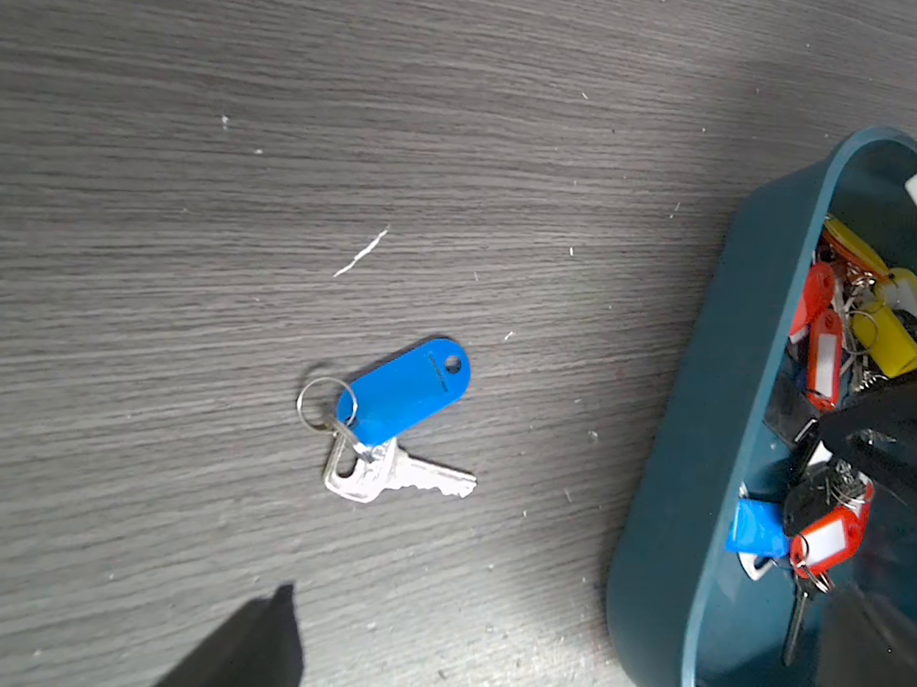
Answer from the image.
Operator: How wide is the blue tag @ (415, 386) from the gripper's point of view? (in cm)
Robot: 2.2 centimeters
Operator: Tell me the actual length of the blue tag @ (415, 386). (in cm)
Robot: 4.5 centimeters
